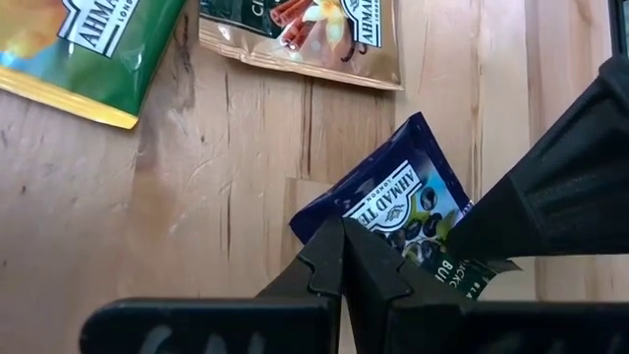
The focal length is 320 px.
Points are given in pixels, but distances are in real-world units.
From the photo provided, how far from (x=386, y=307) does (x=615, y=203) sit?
0.242 feet

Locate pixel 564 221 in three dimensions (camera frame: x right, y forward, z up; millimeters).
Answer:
(75, 96, -13)

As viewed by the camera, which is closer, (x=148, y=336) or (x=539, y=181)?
(x=148, y=336)

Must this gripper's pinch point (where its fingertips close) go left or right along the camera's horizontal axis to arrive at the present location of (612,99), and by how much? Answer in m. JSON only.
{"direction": "right", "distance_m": 0.067}

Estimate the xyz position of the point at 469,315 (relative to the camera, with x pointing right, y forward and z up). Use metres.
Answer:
(0.017, 0.036, -0.015)

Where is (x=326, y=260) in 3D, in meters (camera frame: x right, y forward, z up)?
(0.002, 0.073, -0.018)

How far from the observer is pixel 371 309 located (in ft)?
0.23

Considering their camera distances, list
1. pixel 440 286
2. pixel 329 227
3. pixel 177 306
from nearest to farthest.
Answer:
pixel 177 306
pixel 440 286
pixel 329 227

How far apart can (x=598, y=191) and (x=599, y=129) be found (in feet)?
0.06

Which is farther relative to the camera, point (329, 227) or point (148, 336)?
point (329, 227)

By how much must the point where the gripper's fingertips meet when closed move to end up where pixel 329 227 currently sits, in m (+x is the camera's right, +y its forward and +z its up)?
(-0.006, -0.013, 0.005)

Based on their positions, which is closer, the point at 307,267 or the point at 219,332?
the point at 219,332

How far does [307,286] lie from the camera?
61mm

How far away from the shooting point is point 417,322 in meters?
0.05

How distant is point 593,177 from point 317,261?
0.08 metres

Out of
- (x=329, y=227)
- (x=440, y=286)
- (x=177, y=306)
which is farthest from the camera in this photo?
(x=329, y=227)

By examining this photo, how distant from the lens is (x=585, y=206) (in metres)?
0.09

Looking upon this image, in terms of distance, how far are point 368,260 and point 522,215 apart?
62 millimetres

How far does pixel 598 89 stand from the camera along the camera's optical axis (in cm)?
8.4

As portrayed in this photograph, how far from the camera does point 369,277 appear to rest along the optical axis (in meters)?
0.07

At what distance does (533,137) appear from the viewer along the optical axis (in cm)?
20.1

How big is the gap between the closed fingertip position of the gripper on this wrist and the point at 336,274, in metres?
0.04

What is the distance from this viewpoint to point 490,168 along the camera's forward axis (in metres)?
0.18

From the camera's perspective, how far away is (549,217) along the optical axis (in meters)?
0.10

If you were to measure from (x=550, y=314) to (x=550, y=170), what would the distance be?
0.259ft
